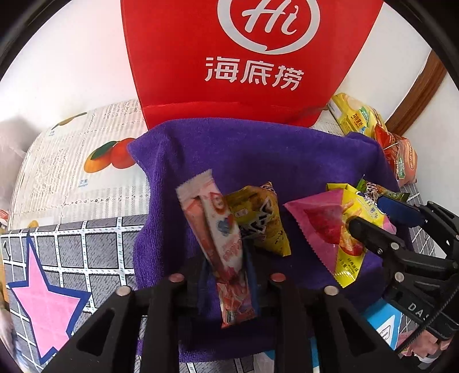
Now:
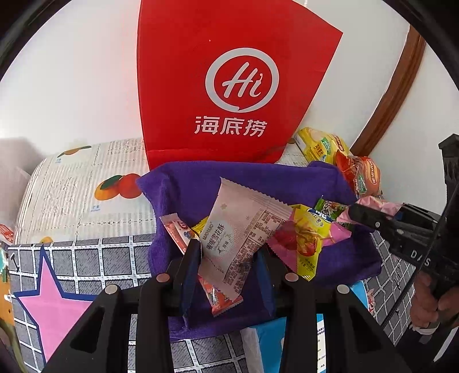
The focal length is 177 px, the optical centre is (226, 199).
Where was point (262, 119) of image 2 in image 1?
[297, 66]
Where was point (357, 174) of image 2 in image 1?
[398, 154]
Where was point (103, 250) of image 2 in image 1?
[87, 236]
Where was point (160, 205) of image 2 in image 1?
[155, 177]
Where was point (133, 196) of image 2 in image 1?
[127, 166]
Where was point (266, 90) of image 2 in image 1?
[303, 27]
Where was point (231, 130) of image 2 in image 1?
[255, 77]
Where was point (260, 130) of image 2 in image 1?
[295, 82]
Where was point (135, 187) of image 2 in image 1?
[128, 154]
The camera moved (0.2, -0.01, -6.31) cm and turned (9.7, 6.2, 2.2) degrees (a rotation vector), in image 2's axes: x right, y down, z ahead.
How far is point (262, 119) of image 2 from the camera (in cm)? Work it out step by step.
Same point in image 1: (297, 66)
Lens distortion: too large to triangulate
Depth by eye ≈ 21.2 cm
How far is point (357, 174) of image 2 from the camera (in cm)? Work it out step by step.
Same point in image 1: (398, 154)
Lens distortion: too large to triangulate
Depth by eye ≈ 29.9 cm
